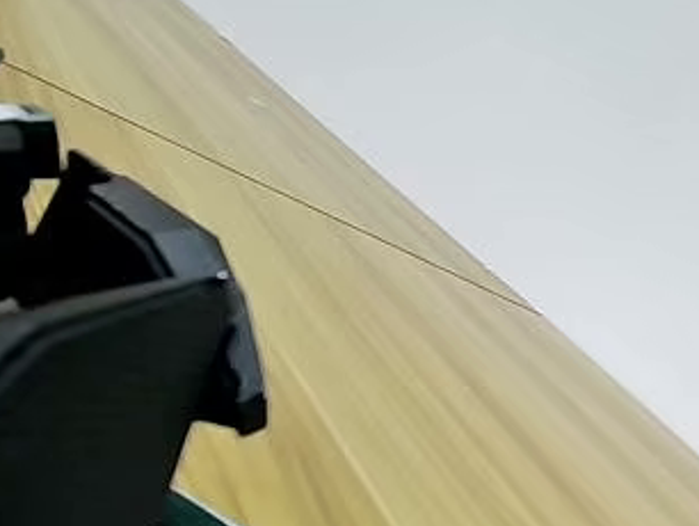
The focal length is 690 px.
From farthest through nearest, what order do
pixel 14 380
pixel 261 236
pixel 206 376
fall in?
pixel 261 236, pixel 206 376, pixel 14 380

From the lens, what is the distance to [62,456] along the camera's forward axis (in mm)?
66

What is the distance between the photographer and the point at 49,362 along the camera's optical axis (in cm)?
6.4

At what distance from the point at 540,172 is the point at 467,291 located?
0.18m

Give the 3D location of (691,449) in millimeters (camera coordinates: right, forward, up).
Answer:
(330, 631, -184)

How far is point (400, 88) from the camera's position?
93.8 centimetres

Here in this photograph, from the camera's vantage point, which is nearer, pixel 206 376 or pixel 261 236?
pixel 206 376

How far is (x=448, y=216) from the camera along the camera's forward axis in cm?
85.3

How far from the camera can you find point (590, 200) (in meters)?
0.73

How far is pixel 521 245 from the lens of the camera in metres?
0.78

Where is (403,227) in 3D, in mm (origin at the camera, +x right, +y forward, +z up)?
(60, 779, 39)

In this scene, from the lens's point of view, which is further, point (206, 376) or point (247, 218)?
point (247, 218)

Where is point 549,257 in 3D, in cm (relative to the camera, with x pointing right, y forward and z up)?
(22.3, 75.6, 0.6)

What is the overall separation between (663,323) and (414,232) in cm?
29.0

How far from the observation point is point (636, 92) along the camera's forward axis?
2.334ft

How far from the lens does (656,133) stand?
68.8 cm

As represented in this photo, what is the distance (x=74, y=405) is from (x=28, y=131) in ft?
0.29

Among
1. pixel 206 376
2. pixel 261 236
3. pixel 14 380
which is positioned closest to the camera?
pixel 14 380

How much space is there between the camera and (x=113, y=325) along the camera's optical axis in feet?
0.24

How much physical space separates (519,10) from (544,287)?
354mm

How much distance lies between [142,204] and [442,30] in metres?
0.85

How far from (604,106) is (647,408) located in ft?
1.10
